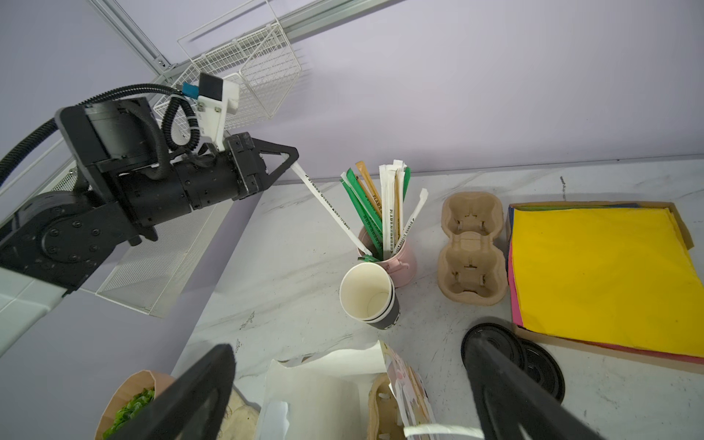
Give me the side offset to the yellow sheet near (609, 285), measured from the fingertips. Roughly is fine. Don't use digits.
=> Right: three hundred sixty-four millimetres.
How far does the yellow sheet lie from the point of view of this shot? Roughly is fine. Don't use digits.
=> Three hundred forty-four millimetres.
